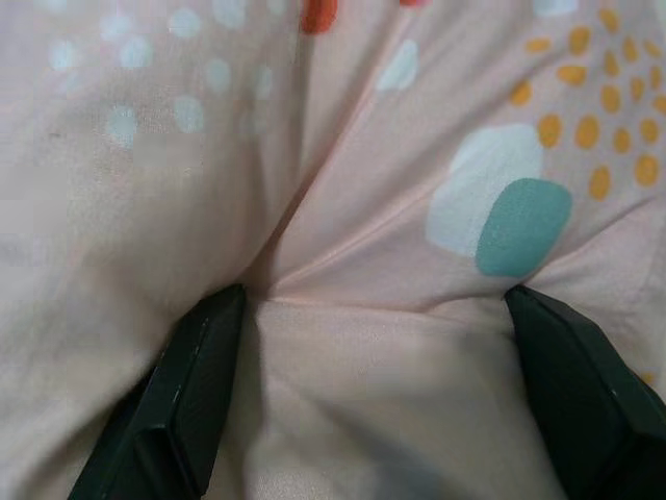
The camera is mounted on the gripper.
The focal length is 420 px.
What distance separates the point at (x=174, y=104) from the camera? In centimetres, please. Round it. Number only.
8

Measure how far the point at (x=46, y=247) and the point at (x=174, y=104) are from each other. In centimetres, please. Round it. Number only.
3

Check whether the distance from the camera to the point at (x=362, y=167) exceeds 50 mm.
yes

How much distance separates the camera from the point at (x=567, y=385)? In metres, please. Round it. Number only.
0.08

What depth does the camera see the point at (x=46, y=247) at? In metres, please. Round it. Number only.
0.07

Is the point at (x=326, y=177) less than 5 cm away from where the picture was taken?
no

